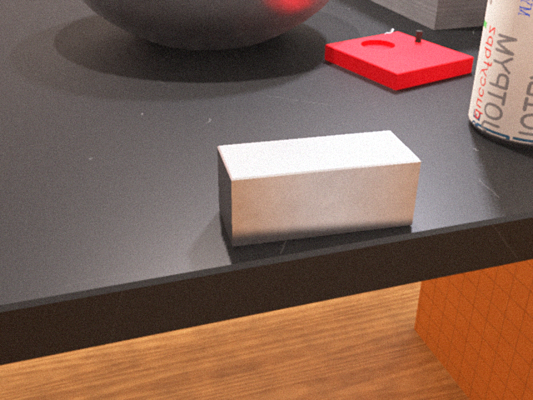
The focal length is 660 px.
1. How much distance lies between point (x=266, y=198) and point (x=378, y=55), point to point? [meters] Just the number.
0.263
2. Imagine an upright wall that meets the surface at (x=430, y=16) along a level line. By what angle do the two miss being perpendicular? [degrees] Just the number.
90
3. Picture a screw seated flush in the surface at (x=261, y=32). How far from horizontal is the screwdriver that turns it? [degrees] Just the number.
53
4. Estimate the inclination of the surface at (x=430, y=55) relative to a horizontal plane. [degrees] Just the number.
0
